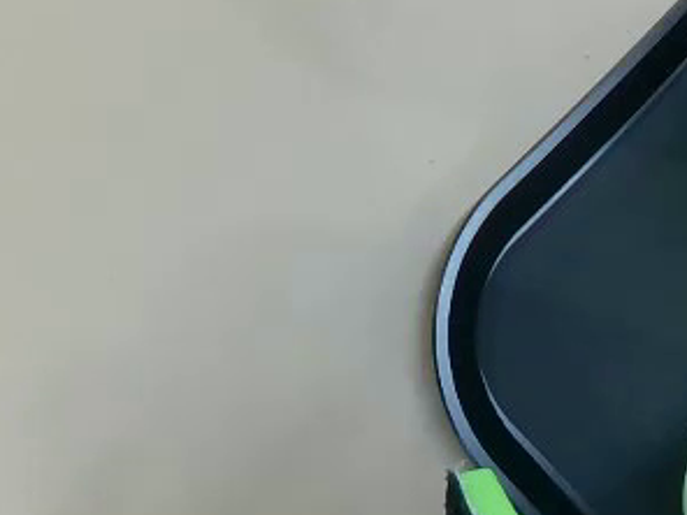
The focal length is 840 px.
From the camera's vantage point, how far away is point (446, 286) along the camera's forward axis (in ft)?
0.804

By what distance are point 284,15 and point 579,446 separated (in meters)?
0.158

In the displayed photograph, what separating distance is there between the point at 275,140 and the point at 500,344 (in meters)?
0.090

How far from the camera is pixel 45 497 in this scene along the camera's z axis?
0.780 ft

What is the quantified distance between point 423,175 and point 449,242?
2.1 cm

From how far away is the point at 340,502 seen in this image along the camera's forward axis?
9.46 inches

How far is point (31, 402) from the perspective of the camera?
24.0 centimetres

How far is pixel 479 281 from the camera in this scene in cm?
24.6

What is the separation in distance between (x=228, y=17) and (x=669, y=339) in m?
0.168

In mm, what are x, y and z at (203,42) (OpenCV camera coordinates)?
(-43, -67, 253)

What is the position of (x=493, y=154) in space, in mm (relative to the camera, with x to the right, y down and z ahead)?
(46, -31, 252)

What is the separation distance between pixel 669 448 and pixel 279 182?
143 millimetres

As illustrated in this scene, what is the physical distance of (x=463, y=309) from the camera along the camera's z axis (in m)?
0.245

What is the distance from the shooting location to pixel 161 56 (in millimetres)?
252

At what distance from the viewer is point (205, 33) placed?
25.3cm

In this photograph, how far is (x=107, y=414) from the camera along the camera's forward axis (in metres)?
0.241

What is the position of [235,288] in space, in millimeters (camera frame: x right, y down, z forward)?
(-31, 9, 245)
